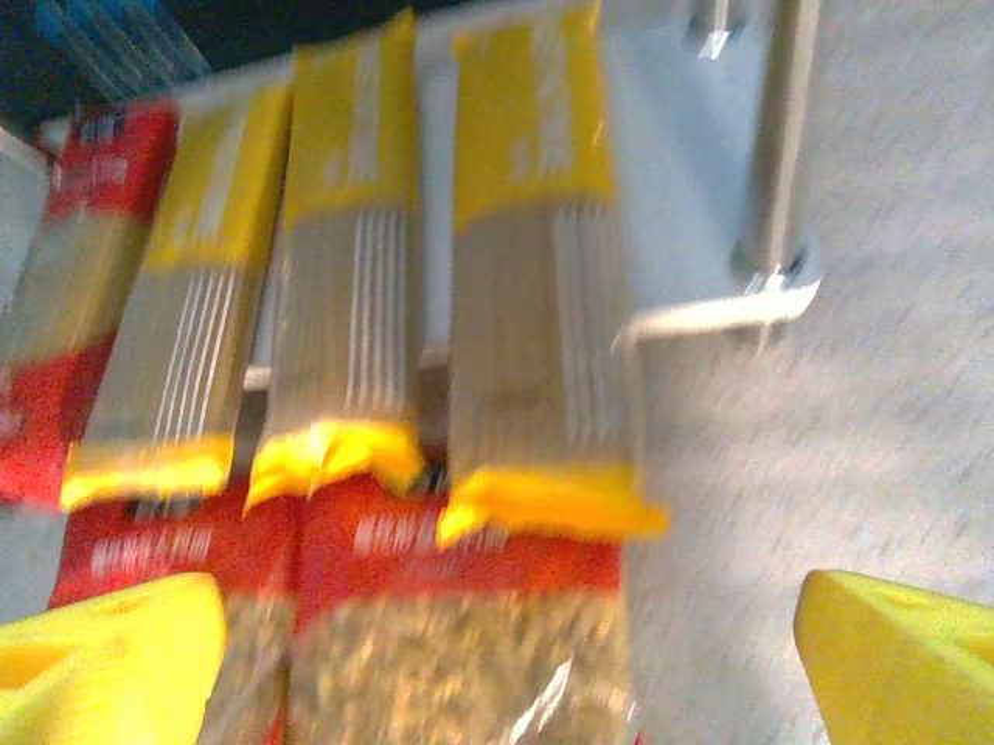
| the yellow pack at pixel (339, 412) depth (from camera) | 26.3 cm. |
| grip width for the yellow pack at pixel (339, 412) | 7.8 cm. |
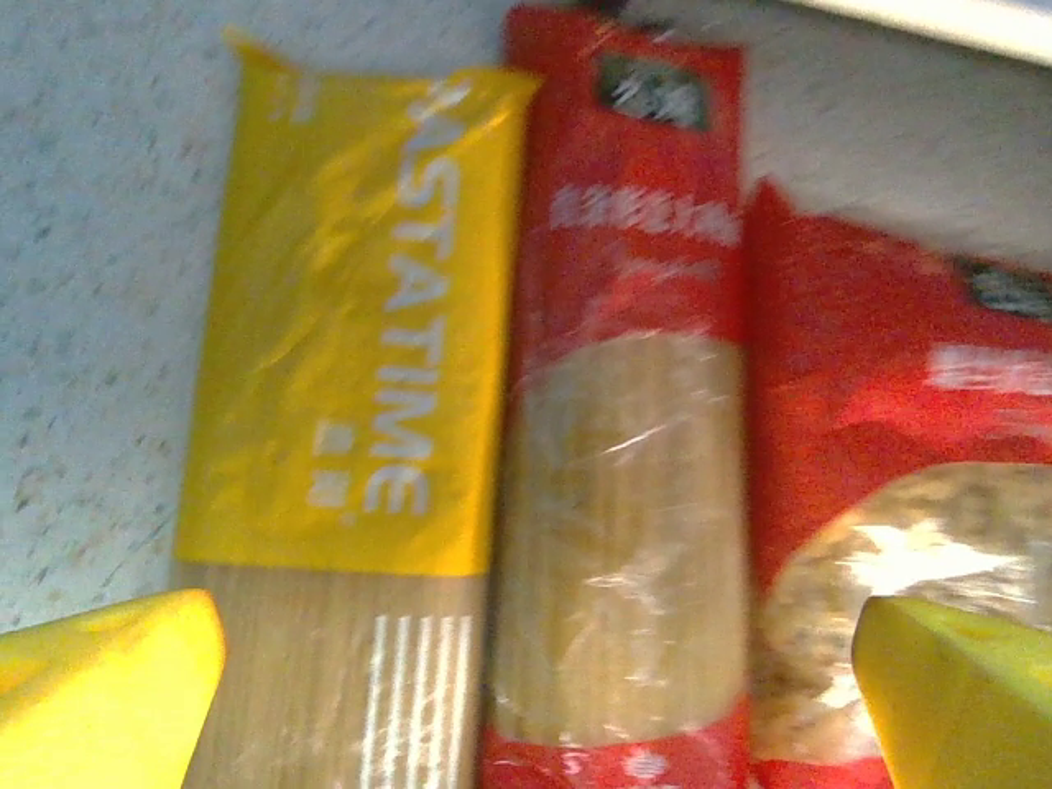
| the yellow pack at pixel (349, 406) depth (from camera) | 16.9 cm. |
